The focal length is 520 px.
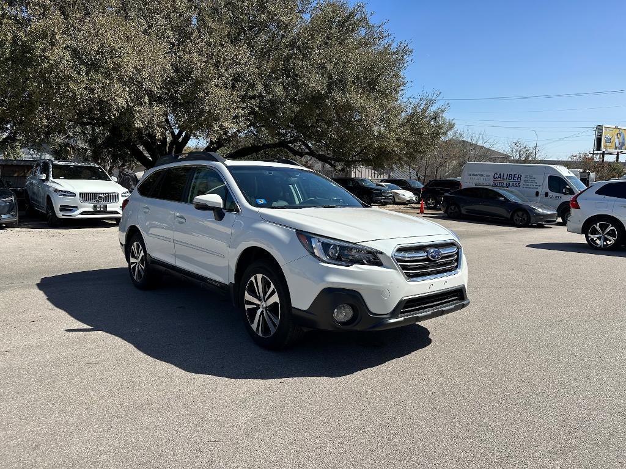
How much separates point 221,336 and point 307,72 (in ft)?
49.8

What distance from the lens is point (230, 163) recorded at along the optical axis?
5633mm

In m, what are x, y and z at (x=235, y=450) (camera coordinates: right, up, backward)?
(-0.45, -1.25, -2.99)

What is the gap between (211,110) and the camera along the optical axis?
1612 cm

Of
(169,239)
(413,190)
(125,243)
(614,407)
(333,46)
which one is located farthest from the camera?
(413,190)

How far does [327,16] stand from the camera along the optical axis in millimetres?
20453

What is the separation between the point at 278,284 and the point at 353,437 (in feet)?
5.09

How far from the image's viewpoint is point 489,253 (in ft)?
36.0

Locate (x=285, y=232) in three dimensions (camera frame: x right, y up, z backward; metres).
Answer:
(-0.23, 0.02, -4.38)

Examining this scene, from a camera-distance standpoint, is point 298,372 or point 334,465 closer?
point 334,465

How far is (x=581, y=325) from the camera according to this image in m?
5.61

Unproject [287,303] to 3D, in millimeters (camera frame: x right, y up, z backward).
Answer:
(-215, -570, -4297)

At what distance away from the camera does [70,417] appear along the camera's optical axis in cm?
334

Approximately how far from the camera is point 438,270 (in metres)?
4.49

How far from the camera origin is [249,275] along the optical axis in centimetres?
467

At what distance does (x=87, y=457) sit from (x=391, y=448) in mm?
1725

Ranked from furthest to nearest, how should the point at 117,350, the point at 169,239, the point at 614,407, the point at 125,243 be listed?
the point at 125,243 > the point at 169,239 > the point at 117,350 > the point at 614,407

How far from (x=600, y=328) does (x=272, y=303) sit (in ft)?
11.7

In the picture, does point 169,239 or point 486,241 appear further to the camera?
point 486,241

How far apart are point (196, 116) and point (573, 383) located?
14.3m

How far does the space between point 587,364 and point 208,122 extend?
1398 centimetres

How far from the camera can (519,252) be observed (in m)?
11.2

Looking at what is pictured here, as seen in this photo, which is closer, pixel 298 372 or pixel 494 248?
pixel 298 372
